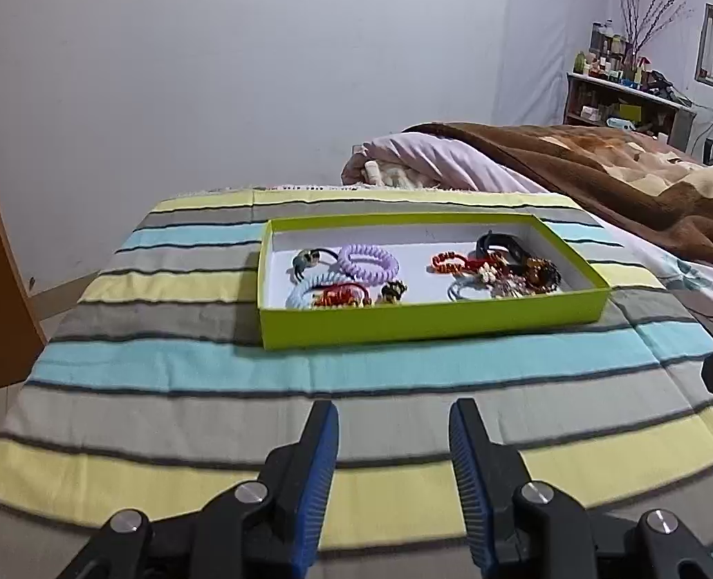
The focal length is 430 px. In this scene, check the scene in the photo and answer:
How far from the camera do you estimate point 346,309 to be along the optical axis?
0.906 feet

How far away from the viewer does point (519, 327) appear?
0.311 metres

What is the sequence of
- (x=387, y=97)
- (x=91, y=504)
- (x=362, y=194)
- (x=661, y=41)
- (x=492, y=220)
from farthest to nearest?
(x=661, y=41) → (x=387, y=97) → (x=362, y=194) → (x=492, y=220) → (x=91, y=504)

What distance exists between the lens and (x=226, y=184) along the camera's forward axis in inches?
52.98

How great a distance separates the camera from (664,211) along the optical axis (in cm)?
63.8

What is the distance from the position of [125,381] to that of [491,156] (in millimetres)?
740

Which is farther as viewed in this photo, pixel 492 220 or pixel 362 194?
pixel 362 194

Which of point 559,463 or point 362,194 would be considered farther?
point 362,194

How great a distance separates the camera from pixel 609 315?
329 millimetres

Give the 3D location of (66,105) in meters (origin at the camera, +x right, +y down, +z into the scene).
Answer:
(-0.842, -0.526, 0.924)

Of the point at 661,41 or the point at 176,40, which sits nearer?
the point at 176,40

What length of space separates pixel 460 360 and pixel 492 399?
0.130 ft

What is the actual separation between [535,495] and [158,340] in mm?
283

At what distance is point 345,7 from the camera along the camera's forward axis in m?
1.236

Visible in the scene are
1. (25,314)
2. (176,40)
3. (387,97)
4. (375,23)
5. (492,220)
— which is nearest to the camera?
(492,220)

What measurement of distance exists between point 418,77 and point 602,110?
1.358 metres

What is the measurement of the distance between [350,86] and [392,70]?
196 millimetres

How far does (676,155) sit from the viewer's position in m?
1.321

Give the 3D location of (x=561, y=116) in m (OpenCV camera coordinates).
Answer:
(1.220, -1.063, 2.205)

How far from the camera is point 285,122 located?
135.3cm

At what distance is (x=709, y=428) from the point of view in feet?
0.701

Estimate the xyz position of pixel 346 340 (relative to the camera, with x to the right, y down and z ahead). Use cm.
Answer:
(-0.7, 3.5, 29.0)

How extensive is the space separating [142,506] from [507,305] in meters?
0.270
